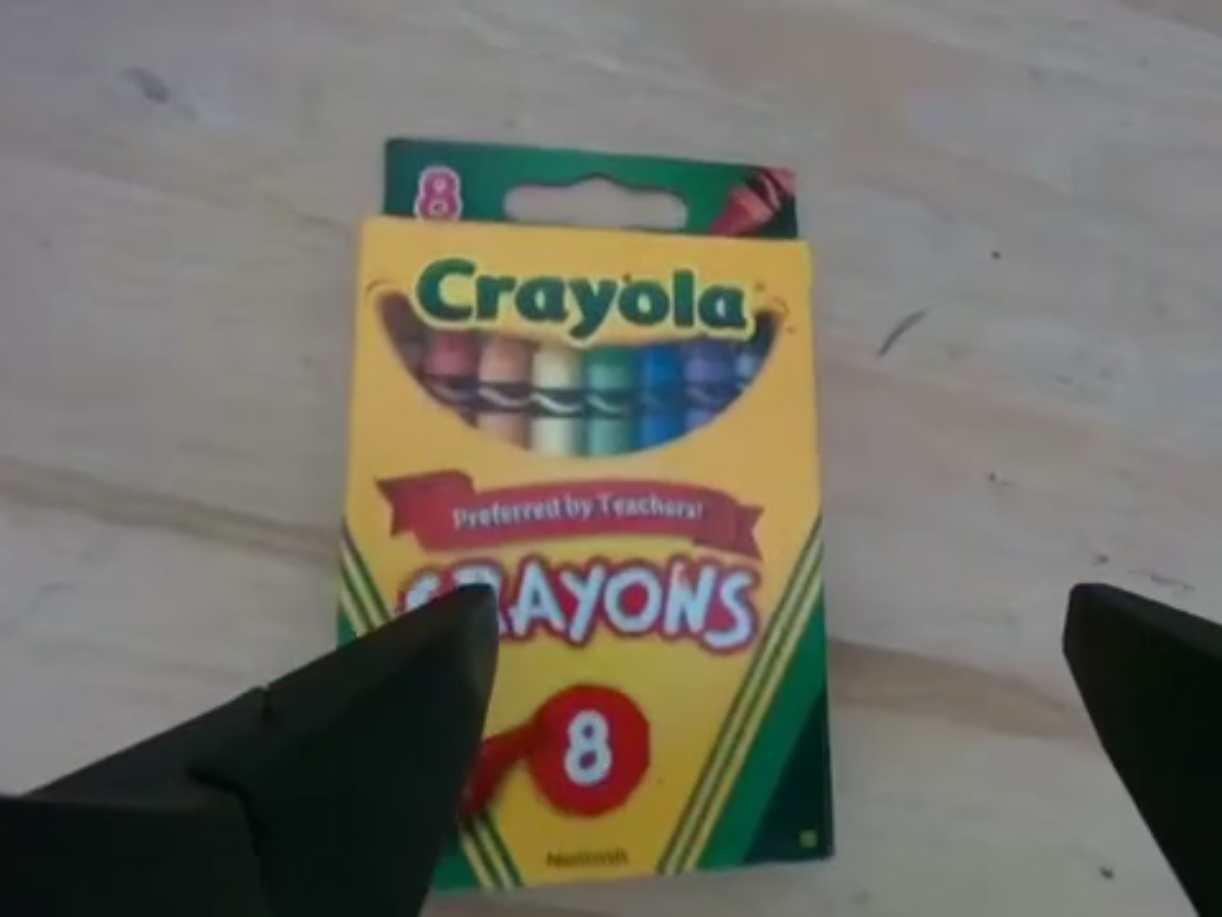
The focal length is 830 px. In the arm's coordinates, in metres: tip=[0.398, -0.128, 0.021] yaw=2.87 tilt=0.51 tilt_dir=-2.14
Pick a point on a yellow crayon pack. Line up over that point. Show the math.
Yellow crayon pack: at (589, 485)
Spot straight below the gripper: (754, 607)
Gap right in the image ≈ -0.026 m
Gap up in the image ≈ 0.019 m
Image right, in the arm's axes = (cos(yaw), sin(yaw)) = (cos(2.87), sin(2.87)) = (-0.963, 0.268)
Image up, in the arm's axes = (-sin(yaw), cos(yaw)) = (-0.268, -0.963)
Move = gap right · image right + gap up · image up = -0.026 · (-0.963, 0.268) + 0.019 · (-0.268, -0.963) = (0.020, -0.025) m
New position = tip + move = (0.398, -0.128) + (0.020, -0.025) = (0.418, -0.153) m
Length of the move = √(0.020² + (-0.025)²) = 0.032 m
Lined up to begin with (within 0.02 m)? 0.032 ≥ 0.02, so no
